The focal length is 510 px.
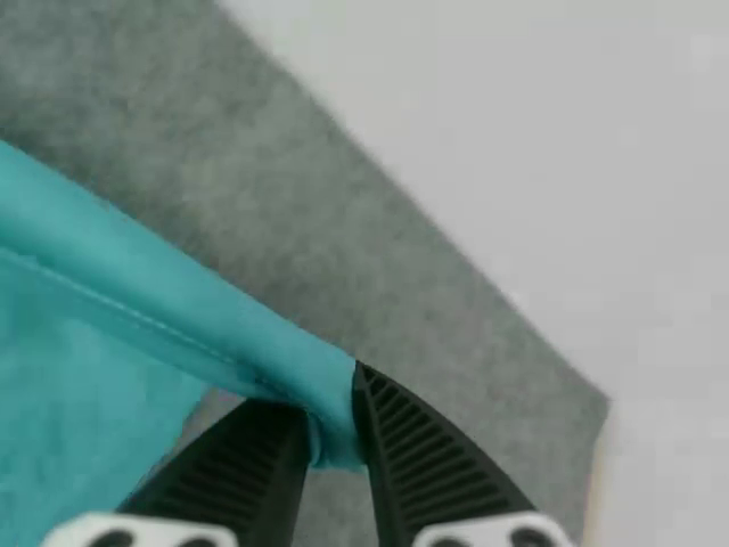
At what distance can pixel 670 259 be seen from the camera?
0.33 meters

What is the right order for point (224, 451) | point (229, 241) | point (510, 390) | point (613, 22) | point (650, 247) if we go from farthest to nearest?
point (510, 390), point (650, 247), point (229, 241), point (613, 22), point (224, 451)

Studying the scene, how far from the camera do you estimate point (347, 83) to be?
0.31m

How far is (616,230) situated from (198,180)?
0.25 metres

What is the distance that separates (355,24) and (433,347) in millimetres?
217

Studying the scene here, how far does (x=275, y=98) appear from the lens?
0.31m

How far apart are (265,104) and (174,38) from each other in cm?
5.8

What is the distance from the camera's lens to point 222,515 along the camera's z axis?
8.0cm

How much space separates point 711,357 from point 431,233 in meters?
0.23

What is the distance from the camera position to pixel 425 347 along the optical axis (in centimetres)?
36.7

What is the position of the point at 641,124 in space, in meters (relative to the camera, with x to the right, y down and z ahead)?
(0.138, -0.077, 0.266)

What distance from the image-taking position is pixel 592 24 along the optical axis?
9.31 inches

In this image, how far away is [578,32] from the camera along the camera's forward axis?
241 mm

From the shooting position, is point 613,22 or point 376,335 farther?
point 376,335

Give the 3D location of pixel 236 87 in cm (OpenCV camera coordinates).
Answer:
(-8.0, -10.7, 29.6)

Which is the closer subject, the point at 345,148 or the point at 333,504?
the point at 333,504

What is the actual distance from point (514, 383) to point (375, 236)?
182 mm

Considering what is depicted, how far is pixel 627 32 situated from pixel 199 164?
0.22 metres

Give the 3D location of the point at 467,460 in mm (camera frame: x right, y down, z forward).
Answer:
(17, 34, 93)

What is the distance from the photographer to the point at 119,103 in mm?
249

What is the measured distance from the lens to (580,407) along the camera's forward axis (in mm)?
483

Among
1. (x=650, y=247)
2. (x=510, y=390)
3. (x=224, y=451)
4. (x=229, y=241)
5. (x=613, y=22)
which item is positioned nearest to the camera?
(x=224, y=451)

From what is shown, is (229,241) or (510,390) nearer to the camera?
(229,241)
